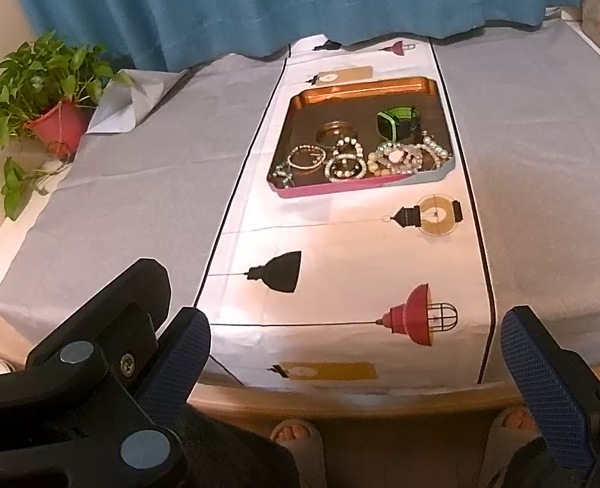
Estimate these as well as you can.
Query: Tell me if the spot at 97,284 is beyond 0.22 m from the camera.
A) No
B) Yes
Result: B)
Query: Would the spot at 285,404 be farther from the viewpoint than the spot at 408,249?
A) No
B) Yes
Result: B)
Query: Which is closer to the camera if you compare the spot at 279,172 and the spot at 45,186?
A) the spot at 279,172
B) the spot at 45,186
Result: A)
